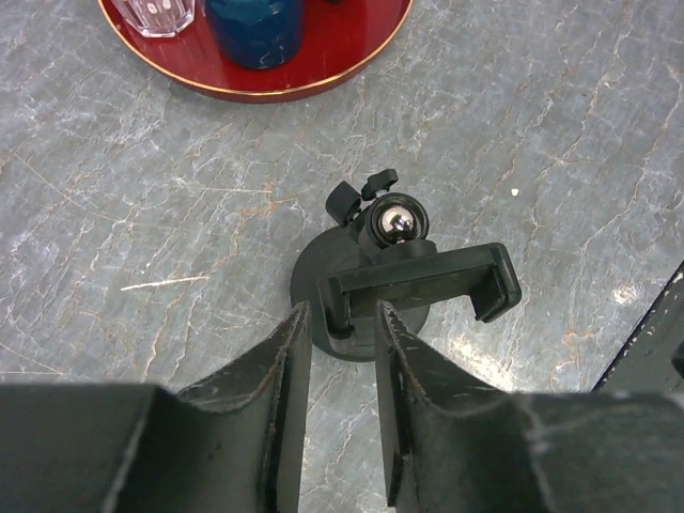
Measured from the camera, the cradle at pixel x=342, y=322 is 147 millimetres away.
